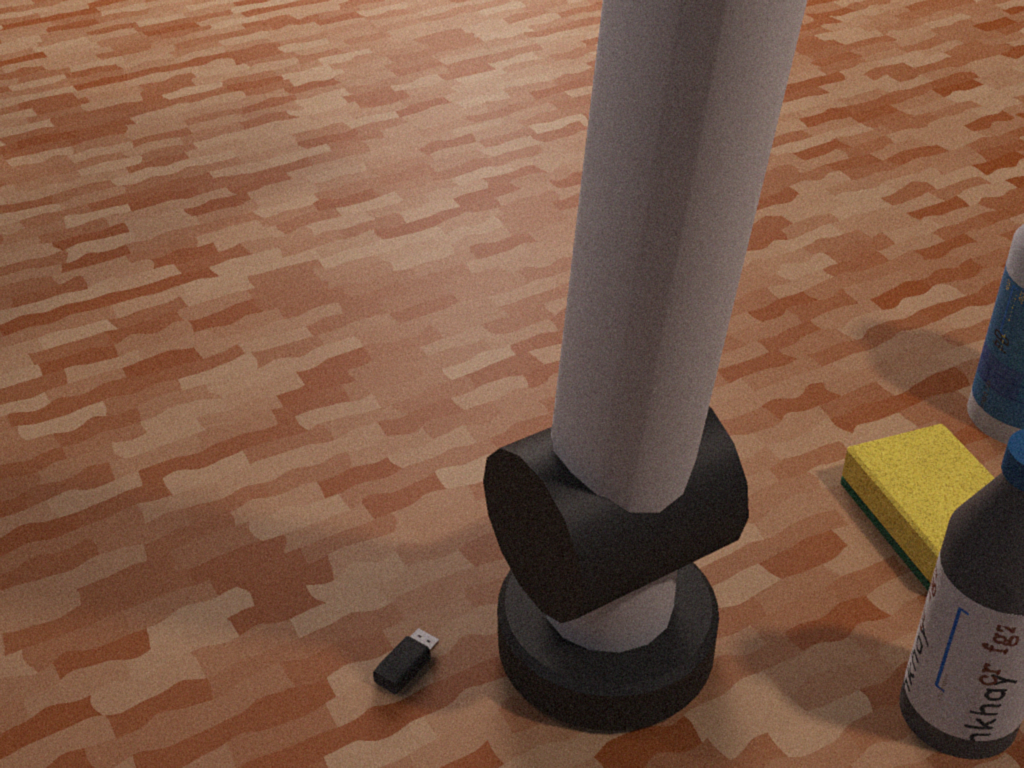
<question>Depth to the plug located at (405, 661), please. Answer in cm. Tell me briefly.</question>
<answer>65.7 centimetres from the camera.</answer>
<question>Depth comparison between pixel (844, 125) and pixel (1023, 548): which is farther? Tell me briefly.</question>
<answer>Looks like pixel (844, 125).</answer>
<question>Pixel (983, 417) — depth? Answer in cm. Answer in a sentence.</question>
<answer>I'd say 80.9 centimetres.</answer>
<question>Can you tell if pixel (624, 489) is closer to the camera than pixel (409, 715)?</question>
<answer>Yep</answer>
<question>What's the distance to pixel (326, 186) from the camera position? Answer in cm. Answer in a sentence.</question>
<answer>It's 107.6 centimetres away.</answer>
